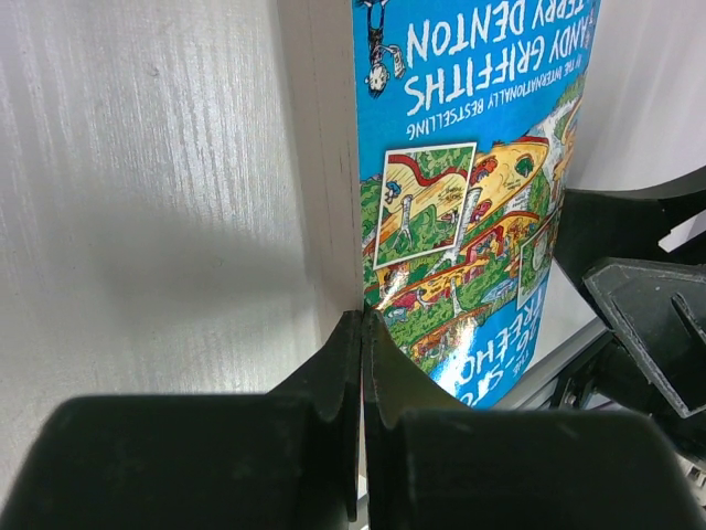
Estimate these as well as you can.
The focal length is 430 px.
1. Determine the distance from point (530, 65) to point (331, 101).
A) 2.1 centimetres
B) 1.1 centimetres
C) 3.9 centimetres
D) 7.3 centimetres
D)
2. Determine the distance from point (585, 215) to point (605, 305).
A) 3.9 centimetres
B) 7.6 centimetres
B)
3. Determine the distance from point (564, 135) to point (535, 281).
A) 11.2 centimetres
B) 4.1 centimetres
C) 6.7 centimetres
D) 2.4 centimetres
C)
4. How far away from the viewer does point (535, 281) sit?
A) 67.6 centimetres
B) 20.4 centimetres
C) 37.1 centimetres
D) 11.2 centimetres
B)
